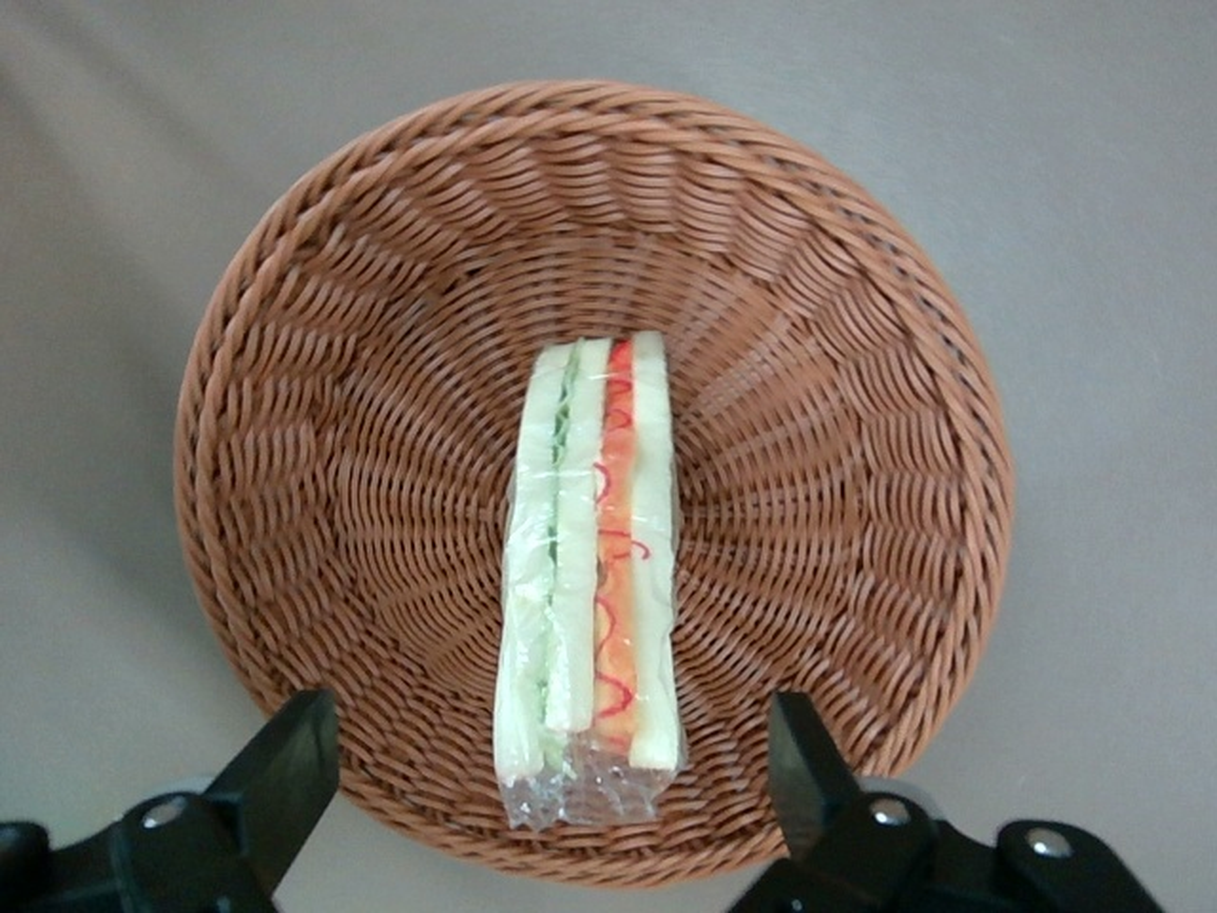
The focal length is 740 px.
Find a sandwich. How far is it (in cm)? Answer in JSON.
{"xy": [584, 581], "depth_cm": 21.0}
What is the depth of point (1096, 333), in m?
0.27
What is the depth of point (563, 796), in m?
0.19
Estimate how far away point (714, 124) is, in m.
0.21
